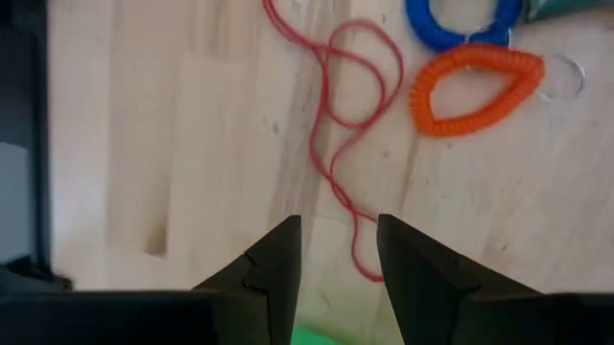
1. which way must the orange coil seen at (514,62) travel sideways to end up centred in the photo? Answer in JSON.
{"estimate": "left"}
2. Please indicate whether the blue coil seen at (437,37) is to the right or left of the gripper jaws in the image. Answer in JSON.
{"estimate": "right"}
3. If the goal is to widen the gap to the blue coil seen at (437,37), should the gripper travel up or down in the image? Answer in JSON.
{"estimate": "down"}
